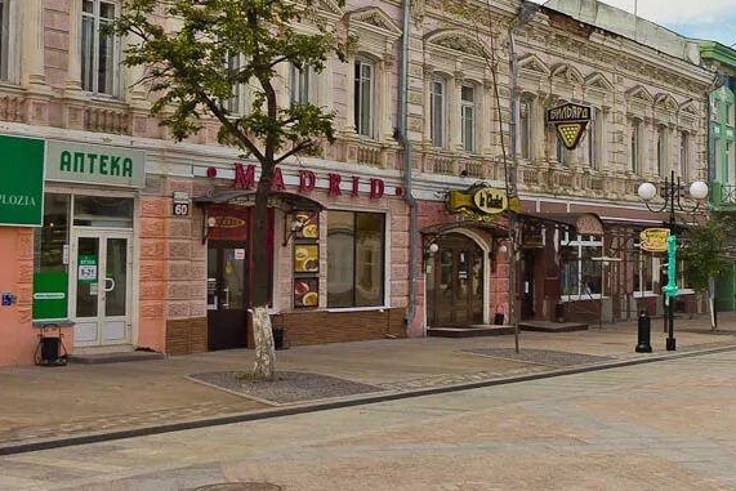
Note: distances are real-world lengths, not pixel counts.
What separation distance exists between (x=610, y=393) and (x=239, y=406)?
5.74 m

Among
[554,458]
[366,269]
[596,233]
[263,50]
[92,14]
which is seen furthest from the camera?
[596,233]

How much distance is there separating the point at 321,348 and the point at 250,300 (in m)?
1.87

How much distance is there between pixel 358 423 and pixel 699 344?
51.5 ft

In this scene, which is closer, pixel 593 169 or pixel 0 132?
pixel 0 132

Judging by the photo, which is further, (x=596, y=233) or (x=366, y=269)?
(x=596, y=233)

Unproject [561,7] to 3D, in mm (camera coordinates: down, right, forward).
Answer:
(-8789, 7106, 40608)

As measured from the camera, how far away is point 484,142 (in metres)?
30.2

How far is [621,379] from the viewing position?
19.3 m

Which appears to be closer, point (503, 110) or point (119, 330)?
point (119, 330)

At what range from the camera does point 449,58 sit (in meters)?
28.7

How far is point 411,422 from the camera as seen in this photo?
1394 centimetres

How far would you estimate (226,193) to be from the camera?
72.4 feet

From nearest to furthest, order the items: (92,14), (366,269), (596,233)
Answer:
(92,14) → (366,269) → (596,233)

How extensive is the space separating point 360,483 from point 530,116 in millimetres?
23738

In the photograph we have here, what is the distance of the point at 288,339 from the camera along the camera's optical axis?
2414cm

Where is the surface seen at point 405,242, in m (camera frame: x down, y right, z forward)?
(-0.07, 0.91, 27.26)

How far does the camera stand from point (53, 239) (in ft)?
65.3

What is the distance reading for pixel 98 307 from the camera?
67.9 feet

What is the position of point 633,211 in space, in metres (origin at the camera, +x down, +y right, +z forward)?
(-1.10, 8.84, 36.87)

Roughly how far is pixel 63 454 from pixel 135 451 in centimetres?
69

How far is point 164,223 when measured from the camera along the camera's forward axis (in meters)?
21.5

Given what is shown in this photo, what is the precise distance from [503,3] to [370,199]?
7740mm
